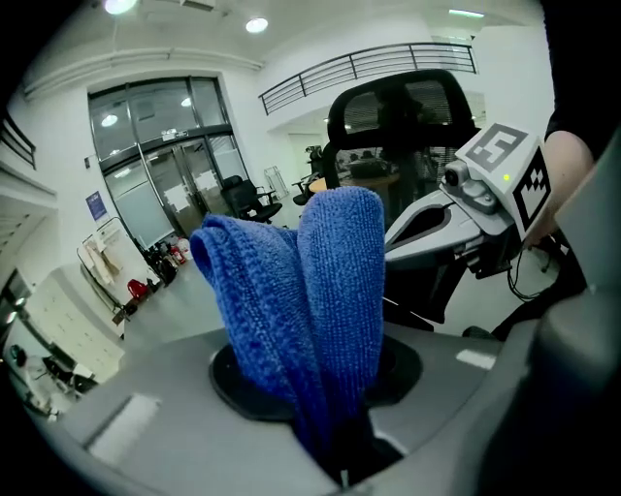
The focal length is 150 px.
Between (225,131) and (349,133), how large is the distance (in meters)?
4.59

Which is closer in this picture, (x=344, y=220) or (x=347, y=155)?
(x=344, y=220)

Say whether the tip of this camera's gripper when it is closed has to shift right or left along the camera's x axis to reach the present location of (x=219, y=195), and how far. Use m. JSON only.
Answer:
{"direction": "left", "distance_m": 2.416}

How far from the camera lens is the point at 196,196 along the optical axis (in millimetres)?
2847

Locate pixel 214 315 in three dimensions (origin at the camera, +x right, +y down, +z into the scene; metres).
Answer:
(-1.018, 0.756, 1.287)

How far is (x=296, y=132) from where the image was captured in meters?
5.19

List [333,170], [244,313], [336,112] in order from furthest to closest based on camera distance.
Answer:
[333,170] → [336,112] → [244,313]

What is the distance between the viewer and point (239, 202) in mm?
1977

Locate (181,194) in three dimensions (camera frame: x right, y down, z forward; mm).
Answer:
(-2903, -1114, 2545)

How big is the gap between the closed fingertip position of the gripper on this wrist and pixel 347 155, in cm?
47.4

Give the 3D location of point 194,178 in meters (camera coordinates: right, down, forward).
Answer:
(-2.754, -1.537, 2.731)

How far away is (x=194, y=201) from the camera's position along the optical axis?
2.83 metres

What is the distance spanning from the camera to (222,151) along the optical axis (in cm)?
322.1

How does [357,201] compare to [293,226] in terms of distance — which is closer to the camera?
[357,201]

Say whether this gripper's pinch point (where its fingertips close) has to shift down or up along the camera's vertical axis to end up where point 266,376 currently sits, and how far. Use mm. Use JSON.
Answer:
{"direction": "down", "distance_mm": 57}

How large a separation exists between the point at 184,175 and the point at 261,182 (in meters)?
2.13

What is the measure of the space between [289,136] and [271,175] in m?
2.13

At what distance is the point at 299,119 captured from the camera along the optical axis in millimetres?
3740

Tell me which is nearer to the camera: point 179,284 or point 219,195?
point 179,284

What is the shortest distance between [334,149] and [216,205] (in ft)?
12.79

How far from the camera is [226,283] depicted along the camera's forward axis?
100 millimetres

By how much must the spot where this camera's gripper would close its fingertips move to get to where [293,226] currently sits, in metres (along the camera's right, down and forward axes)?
(-0.332, -0.370, 2.473)

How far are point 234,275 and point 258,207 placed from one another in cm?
239.2

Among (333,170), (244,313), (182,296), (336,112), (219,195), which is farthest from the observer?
(219,195)

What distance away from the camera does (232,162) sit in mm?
3519

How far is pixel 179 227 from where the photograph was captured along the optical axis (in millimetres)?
2588

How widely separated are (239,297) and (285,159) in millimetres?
5858
